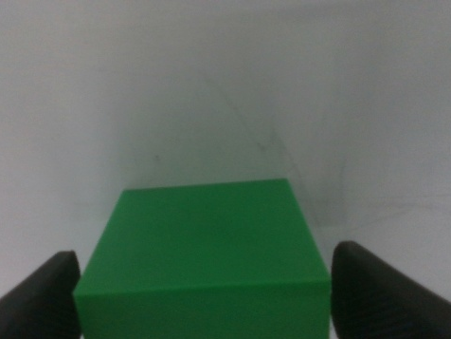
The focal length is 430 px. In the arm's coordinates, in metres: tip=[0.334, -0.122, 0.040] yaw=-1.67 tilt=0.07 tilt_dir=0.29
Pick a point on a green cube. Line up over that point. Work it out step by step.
Green cube: at (207, 256)
Going straight down, the gripper lands at: (213, 276)
Offset right in the image ≈ -0.001 m
Offset up in the image ≈ 0.014 m
Image right, in the arm's axes = (cos(yaw), sin(yaw)) = (cos(-1.67), sin(-1.67)) = (-0.099, -0.995)
Image up, in the arm's axes = (-sin(yaw), cos(yaw)) = (0.995, -0.099)
Move = offset right * image right + offset up * image up = -0.001 * (-0.099, -0.995) + 0.014 * (0.995, -0.099) = (0.014, 0.000) m
Goal = tip + move = (0.334, -0.122) + (0.014, 0.000) = (0.348, -0.122) m
Distance to move = sqrt(0.014^2 + 0.000^2) = 0.014 m
Already lined up (within 0.02 m)? 0.014 < 0.02, so yes
